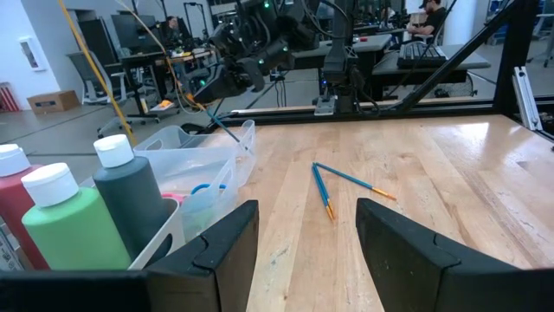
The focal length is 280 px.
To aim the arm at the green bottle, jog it 15.8 centimeters left and 5.2 centimeters down.
